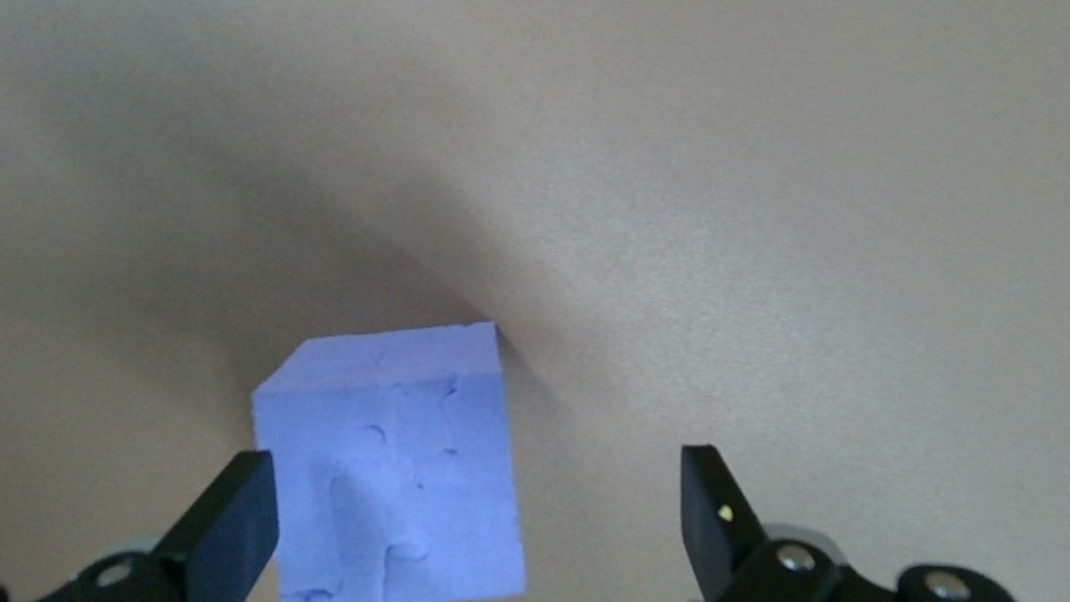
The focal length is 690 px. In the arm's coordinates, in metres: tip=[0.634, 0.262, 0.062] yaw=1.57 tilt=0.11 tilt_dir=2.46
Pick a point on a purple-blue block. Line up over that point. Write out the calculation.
Purple-blue block: at (385, 430)
Going straight down, the gripper lands at: (479, 438)
Offset right in the image ≈ -0.024 m
Offset up in the image ≈ 0.002 m
Image right, in the arm's axes = (cos(yaw), sin(yaw)) = (cos(1.57), sin(1.57)) = (0.001, 1.000)
Image up, in the arm's axes = (-sin(yaw), cos(yaw)) = (-1.000, 0.001)
Move = offset right * image right + offset up * image up = -0.024 * (0.001, 1.000) + 0.002 * (-1.000, 0.001) = (-0.002, -0.024) m
New position = tip + move = (0.634, 0.262) + (-0.002, -0.024) = (0.632, 0.238) m
Length of the move = sqrt((-0.002)^2 + (-0.024)^2) = 0.024 m
Lined up already (within 0.02 m)? 0.024 >= 0.02, so no
